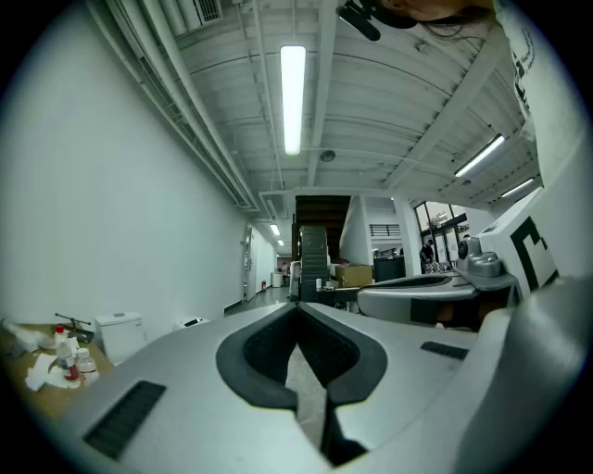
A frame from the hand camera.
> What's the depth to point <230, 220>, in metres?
roughly 2.738 m
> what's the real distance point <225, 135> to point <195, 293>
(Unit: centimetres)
roughly 223.4 cm
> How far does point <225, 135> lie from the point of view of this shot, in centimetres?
roughly 161.4 cm
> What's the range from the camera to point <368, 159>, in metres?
roughly 2.136 m
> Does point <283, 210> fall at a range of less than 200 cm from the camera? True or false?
false
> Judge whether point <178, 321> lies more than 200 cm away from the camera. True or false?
false
